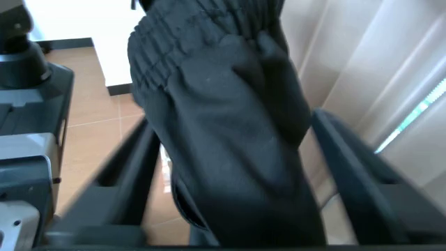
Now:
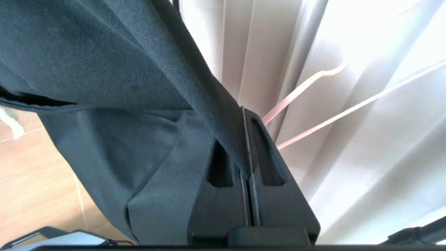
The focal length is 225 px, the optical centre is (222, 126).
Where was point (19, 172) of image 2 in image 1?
[77, 159]
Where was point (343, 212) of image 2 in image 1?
out of view
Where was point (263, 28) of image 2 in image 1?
[350, 84]
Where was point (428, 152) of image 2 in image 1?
out of view
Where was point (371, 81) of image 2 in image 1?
out of view
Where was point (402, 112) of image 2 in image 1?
out of view
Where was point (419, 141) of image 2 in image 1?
out of view
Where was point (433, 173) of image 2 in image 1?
out of view
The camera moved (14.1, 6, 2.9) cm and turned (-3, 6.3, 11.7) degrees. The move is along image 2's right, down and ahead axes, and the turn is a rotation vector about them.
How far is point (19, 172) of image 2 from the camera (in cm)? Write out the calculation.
Match in image 1: (77, 159)
Lens distortion: too large to triangulate
Estimated depth ≈ 110.4 cm
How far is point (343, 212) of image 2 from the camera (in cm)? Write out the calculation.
Match in image 1: out of view, so can't triangulate
Estimated depth ≈ 73.6 cm
